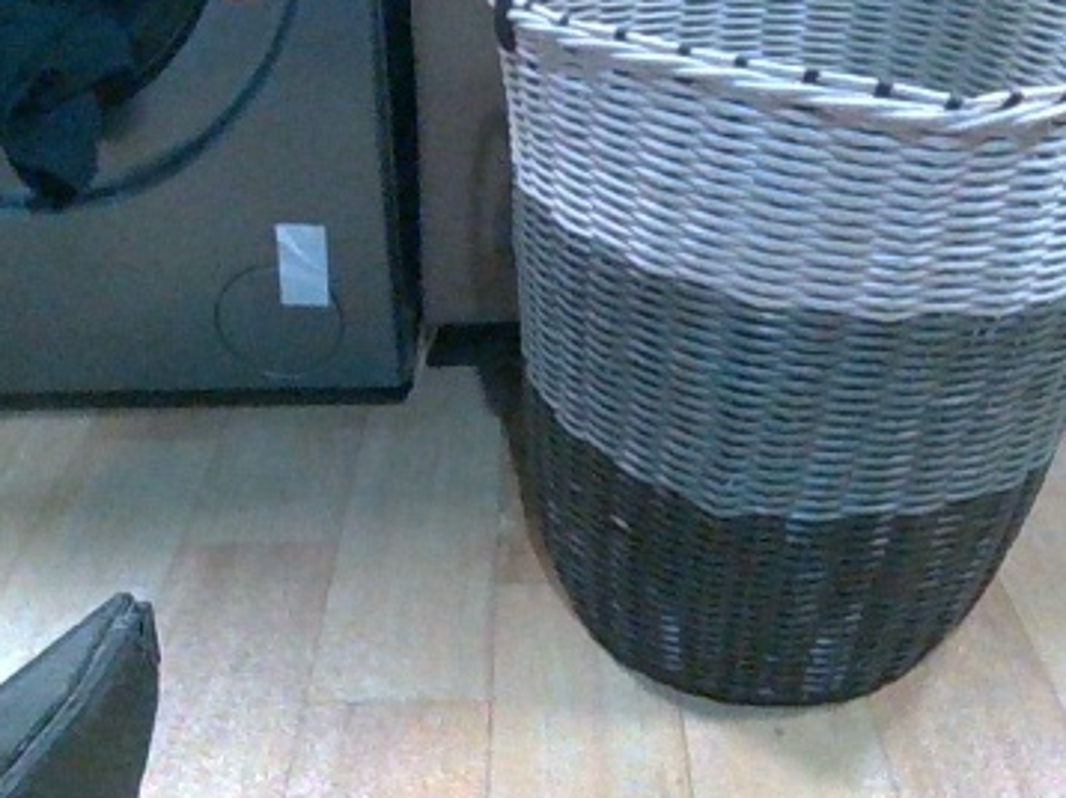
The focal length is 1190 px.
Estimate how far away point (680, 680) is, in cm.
78.6
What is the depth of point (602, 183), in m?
0.638
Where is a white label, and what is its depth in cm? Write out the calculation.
Pixel: (302, 242)
Edge pixels: (303, 227), (303, 305)
Size in pixels = 305 - 227 = 78 px
Physical size ≈ 6.8 cm
Depth = focal length × physical size / size in pixels = 1190 × 6.8 / 78 = 103.7 cm
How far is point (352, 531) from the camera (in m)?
0.928
